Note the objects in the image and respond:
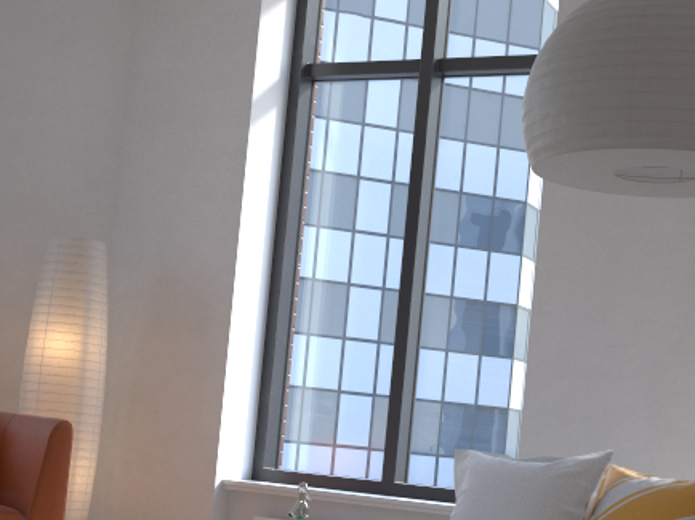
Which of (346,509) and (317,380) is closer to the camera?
(346,509)

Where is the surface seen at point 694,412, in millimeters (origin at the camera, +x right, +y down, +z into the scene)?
(1257, 559, 5285)

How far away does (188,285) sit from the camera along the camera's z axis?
20.3 feet

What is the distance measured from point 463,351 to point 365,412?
1.68 ft

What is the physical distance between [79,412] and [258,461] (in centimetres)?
95

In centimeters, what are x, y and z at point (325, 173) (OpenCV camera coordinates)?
(-10, -39, 653)

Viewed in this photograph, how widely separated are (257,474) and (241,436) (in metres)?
0.22

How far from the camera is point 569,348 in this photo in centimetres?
550

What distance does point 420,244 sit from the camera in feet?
20.4

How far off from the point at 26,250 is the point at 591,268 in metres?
2.45

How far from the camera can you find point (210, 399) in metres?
6.06

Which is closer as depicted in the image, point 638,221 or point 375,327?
point 638,221

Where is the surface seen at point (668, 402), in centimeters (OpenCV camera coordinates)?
(117, 53, 533)

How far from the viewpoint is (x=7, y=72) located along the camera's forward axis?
6265 millimetres

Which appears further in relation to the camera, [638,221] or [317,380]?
[317,380]

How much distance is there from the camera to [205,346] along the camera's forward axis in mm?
6106

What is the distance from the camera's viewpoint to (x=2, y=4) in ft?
20.6

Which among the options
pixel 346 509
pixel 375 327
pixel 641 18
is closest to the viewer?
pixel 641 18

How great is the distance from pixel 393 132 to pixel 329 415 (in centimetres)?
129

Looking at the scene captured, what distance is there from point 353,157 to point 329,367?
95 centimetres

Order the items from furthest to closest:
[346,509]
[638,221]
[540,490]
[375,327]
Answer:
[375,327] → [346,509] → [638,221] → [540,490]

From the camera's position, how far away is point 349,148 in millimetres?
6501

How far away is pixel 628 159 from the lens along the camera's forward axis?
3098 millimetres
